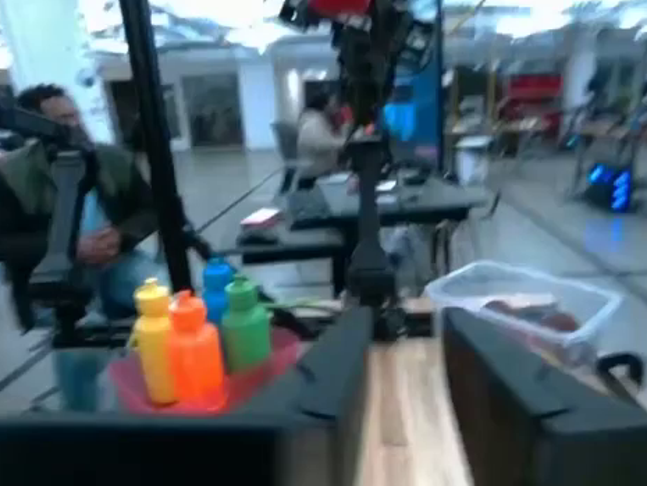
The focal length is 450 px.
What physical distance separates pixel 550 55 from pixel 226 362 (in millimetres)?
5960

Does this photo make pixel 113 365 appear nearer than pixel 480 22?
Yes

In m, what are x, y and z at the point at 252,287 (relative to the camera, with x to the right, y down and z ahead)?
(-0.106, 0.068, 0.699)

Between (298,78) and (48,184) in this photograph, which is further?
(298,78)

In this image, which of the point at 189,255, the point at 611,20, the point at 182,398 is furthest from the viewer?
the point at 611,20

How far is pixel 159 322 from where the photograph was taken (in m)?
0.667

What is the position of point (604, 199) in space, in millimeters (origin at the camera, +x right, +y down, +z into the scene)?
(3211, -494, 4863)

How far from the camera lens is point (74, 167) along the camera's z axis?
0.908 meters

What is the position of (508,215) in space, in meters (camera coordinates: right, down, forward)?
(2.083, -0.313, 4.900)

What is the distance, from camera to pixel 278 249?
4.175ft

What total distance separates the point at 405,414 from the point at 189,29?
5613mm

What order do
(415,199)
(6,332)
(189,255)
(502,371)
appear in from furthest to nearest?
(6,332)
(415,199)
(189,255)
(502,371)

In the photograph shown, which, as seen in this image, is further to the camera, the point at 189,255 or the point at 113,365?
the point at 189,255

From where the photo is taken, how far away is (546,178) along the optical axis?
5773mm

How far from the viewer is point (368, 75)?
1.987ft

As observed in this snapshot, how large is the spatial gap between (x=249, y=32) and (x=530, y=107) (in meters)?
3.571

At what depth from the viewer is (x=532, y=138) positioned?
564.5 centimetres

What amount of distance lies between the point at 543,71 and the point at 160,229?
5.835 metres

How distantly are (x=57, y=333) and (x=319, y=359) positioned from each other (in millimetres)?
1020

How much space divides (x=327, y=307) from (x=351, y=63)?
1.851 feet

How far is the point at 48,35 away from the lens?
12.544ft

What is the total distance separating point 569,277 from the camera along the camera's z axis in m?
3.211

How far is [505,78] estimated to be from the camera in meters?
5.430
